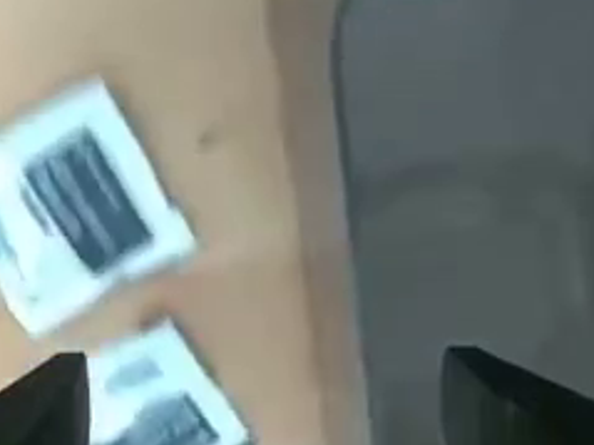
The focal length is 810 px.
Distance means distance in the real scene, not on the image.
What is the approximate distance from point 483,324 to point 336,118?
0.082 m

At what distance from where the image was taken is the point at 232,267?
22.6 centimetres

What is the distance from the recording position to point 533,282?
9.88 inches

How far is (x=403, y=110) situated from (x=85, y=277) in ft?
0.318

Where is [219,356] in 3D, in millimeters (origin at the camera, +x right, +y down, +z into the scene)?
(-23, 39, 235)

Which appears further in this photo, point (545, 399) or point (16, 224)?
point (16, 224)

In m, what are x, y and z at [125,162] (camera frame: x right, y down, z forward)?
(-0.045, -0.016, 0.207)

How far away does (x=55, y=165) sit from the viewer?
0.203 metres

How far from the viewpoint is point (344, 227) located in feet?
0.754

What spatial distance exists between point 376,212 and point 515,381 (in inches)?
5.30

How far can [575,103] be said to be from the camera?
233mm

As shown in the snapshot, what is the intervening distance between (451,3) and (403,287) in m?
0.080

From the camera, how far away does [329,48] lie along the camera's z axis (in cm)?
21.0

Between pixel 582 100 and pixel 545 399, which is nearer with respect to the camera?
pixel 545 399

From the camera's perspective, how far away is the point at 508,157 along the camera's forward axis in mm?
234

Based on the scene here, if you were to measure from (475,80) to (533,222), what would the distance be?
47mm

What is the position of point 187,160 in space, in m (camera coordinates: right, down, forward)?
(-0.029, -0.016, 0.212)

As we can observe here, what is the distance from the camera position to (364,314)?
24.2cm

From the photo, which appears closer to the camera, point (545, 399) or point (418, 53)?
point (545, 399)

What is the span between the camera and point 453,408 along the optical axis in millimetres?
107

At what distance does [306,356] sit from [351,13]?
9.9 centimetres
